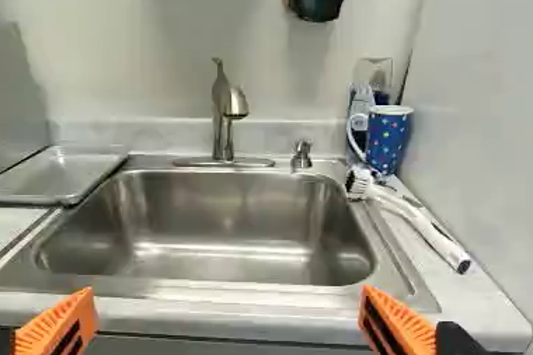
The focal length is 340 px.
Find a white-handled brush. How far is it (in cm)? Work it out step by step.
Pixel: (359, 181)
Edge pixels: (348, 176), (470, 261)
Span in pixels = sqrt((470 - 348)**2 + (261 - 176)**2) = 149 px
Actual span ~ 25.8 cm
Distance from the camera = focal length * actual span / span in pixels = 340 * 25.8 / 149 = 58.9 cm
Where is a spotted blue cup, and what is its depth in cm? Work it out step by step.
Pixel: (387, 121)
Edge pixels: (384, 174), (391, 106)
Span in pixels = sqrt((391 - 384)**2 + (174 - 106)**2) = 68 px
Actual span ~ 14.5 cm
Distance from the camera = focal length * actual span / span in pixels = 340 * 14.5 / 68 = 72.5 cm
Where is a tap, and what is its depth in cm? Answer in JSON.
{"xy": [222, 150], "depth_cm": 81.5}
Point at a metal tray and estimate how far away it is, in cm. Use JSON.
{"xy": [61, 174], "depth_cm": 81.3}
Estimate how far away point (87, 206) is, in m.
0.687
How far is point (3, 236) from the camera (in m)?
0.566
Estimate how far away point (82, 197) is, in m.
0.667
